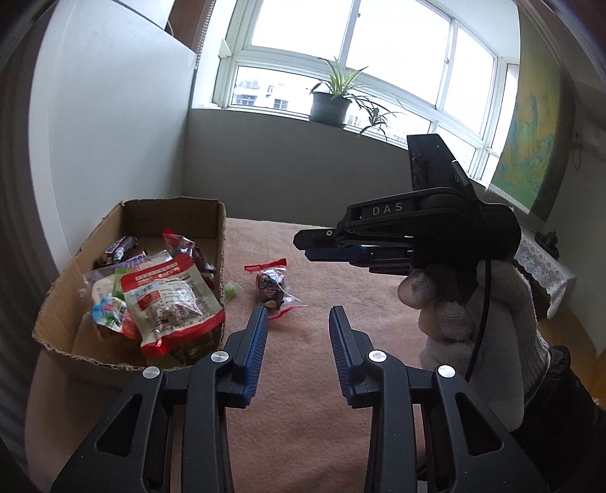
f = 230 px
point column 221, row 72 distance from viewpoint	104.3 cm
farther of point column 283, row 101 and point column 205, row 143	point column 283, row 101
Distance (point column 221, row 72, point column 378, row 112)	105.6 cm
